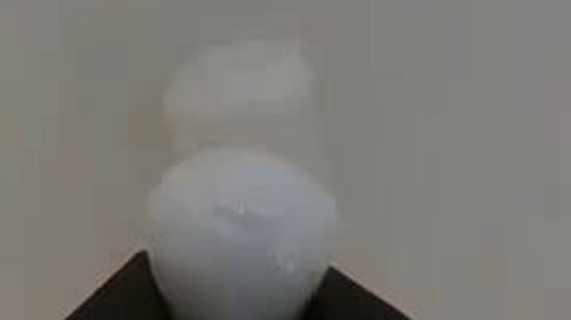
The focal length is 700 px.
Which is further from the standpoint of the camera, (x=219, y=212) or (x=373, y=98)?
(x=373, y=98)

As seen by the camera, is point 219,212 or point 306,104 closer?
point 219,212

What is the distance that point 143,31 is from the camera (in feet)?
0.41

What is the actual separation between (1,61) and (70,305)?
56 millimetres

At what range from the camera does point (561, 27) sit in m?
0.15

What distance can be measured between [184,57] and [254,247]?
0.05 m

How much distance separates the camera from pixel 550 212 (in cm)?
16.6

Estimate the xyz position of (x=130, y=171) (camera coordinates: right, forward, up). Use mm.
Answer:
(-31, 136, -2)

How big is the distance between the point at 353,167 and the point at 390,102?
15 mm

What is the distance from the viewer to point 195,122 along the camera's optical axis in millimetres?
135

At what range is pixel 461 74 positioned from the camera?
0.14m

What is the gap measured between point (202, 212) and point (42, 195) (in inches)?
2.29

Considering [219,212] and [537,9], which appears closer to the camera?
[219,212]

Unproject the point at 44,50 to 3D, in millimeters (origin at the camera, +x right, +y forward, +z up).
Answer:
(-44, 122, 20)

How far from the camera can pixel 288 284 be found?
9.2 cm

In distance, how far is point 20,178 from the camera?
5.14 inches

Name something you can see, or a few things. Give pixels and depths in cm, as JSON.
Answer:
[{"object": "small white round-capped bottle", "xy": [241, 249], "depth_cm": 8.8}]

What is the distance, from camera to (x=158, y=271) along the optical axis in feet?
0.30
